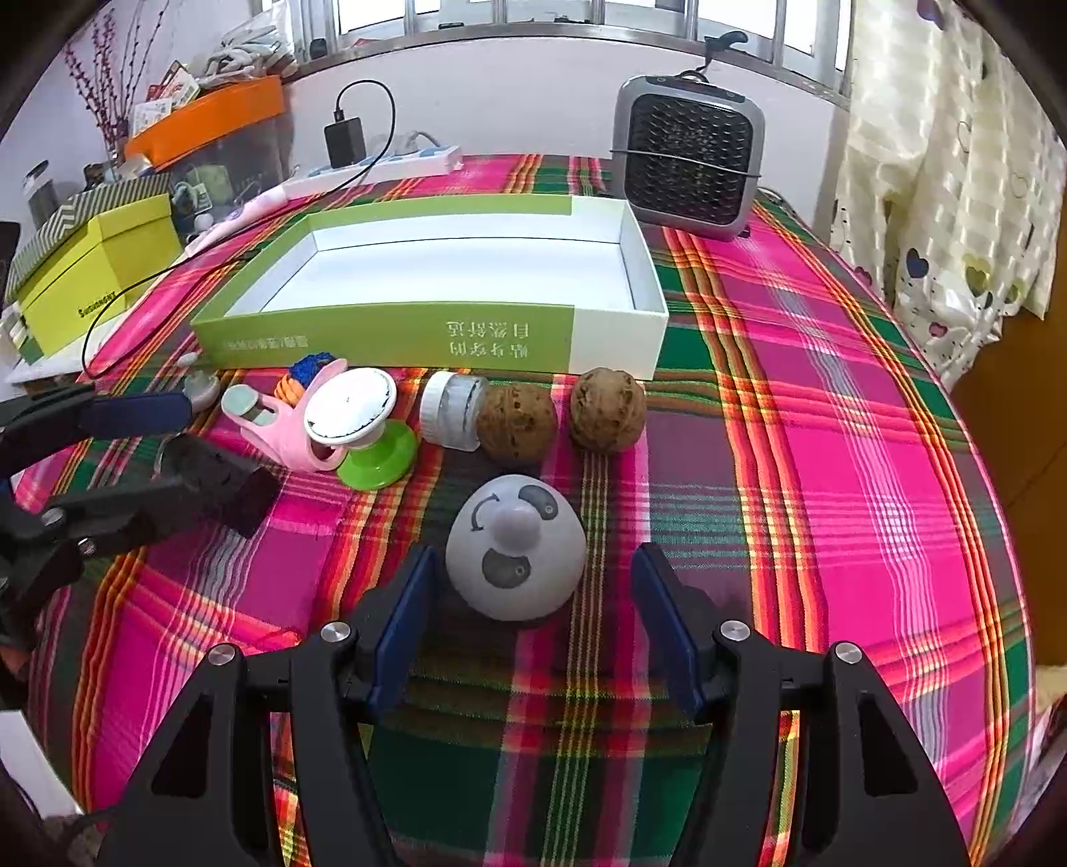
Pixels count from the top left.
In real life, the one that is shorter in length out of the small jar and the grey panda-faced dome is the small jar.
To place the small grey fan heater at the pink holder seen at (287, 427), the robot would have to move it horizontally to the left in the image.
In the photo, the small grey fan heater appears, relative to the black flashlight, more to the right.
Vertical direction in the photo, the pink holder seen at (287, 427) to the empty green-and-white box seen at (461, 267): up.
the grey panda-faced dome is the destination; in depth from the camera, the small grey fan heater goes closer
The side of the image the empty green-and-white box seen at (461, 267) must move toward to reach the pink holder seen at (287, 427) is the left.
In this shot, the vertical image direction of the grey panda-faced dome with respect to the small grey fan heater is down.
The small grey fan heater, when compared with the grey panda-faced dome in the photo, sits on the right.
